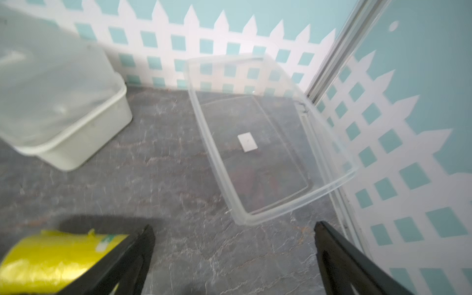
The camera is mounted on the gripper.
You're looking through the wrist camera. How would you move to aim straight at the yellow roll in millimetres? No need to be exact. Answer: Left by 190 millimetres, down by 89 millimetres.
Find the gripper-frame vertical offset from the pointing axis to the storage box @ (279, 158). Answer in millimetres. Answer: Down by 94 millimetres.
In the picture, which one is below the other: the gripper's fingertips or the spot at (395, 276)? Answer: The spot at (395, 276).
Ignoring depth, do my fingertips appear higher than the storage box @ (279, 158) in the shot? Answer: No.
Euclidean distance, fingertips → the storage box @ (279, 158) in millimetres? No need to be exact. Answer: ~273 millimetres.
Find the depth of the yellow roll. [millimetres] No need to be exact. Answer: ~172 millimetres.
